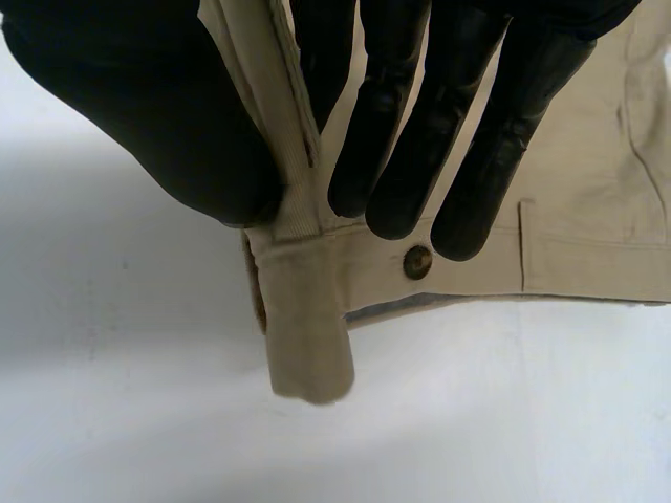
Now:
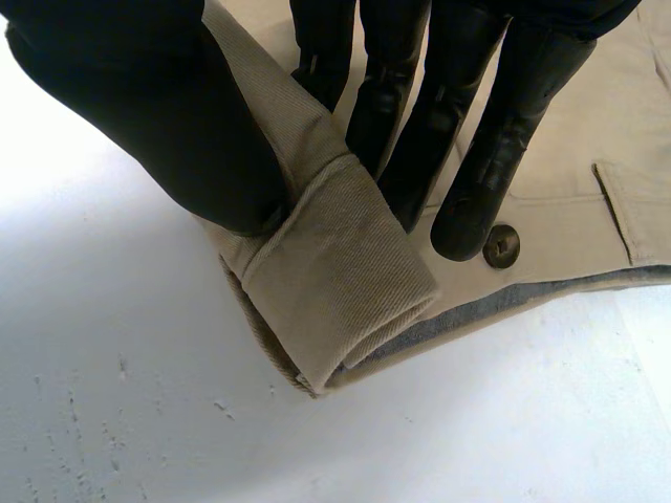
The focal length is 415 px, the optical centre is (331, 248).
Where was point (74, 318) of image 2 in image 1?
[95, 228]
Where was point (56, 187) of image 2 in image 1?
[91, 132]
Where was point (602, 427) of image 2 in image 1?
[473, 376]
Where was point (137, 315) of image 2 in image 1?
[138, 234]
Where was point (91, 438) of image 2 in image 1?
[99, 309]
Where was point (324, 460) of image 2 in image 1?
[254, 355]
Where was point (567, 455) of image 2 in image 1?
[439, 389]
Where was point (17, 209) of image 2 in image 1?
[63, 145]
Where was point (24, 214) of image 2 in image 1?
[67, 149]
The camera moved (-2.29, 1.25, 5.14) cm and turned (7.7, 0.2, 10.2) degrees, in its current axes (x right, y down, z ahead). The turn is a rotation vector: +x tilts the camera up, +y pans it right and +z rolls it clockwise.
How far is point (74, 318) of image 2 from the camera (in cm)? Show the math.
Match in image 1: (95, 228)
Lens distortion: small
Without the rotation = (95, 228) rotated by (-7.7, -0.2, -10.2) degrees = (96, 326)
Parallax in x = 96 - 74 = 22 px
Pixels from centre = 96 - 331 = -235 px
Depth = (focal length * move right - pixels from centre * move ahead) / parallax = (415 * (-2.29) - (-235) * 5.14) / 22 = (-950.35 - (-1207.9)) / 22 = 257.55 / 22 = 11.7 cm
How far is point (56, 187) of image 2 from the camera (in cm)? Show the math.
Match in image 1: (91, 132)
Lens distortion: small
Without the rotation = (91, 132) rotated by (-7.7, -0.2, -10.2) degrees = (83, 233)
Parallax in y = 233 - 187 = 46 px
Pixels from centre = 233 - 248 = -15 px
Depth = (focal length * move down - pixels from centre * move ahead) / parallax = (415 * 1.25 - (-15) * 5.14) / 46 = (518.75 - (-77.1)) / 46 = 595.85 / 46 = 13.0 cm
